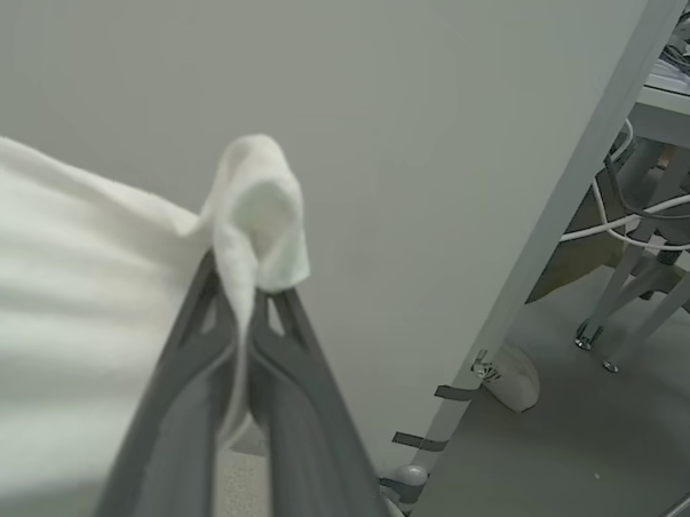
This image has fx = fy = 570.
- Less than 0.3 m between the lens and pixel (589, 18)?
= No.
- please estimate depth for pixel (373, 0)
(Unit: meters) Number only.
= 0.491
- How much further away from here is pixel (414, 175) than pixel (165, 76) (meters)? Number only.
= 0.080
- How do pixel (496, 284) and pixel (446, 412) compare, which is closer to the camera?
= pixel (496, 284)
